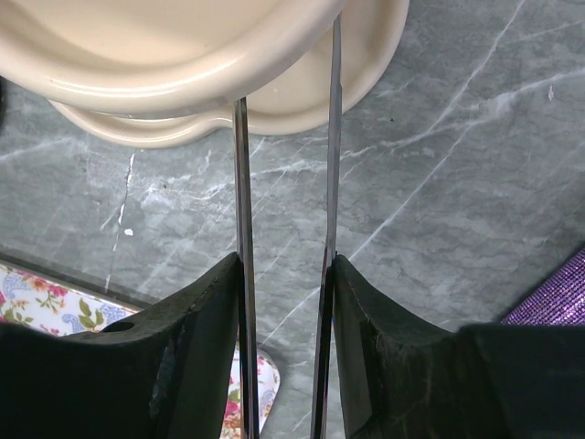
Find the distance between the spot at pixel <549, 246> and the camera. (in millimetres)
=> roughly 261 mm
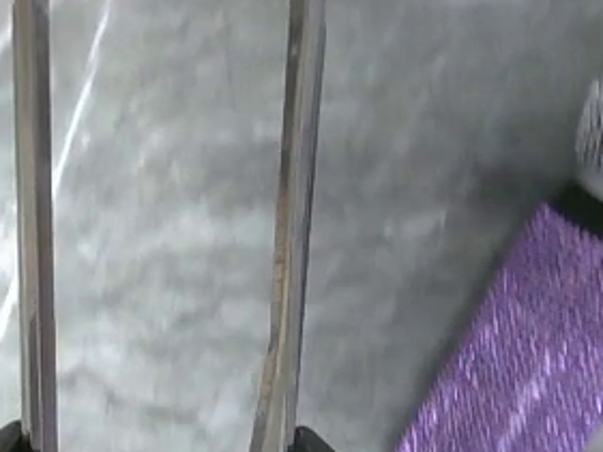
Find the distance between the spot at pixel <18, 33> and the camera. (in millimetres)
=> roughly 205 mm
